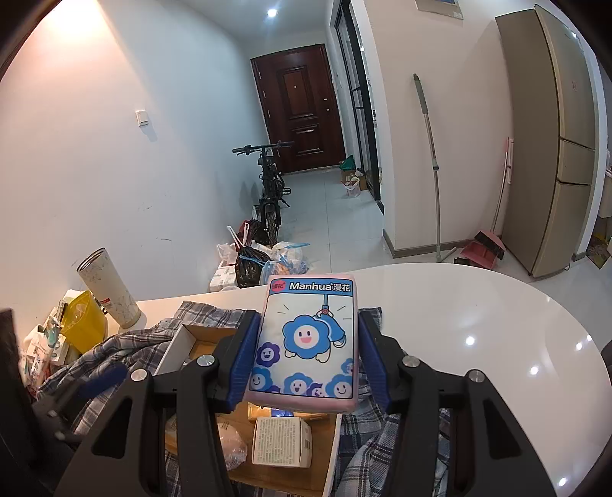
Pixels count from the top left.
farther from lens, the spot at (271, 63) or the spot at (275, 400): the spot at (271, 63)
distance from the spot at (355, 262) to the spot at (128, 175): 152.6 cm
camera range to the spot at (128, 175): 83.1 cm
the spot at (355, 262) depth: 167.0 cm
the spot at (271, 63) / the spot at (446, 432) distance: 430.6 cm
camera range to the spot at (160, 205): 108.5 cm
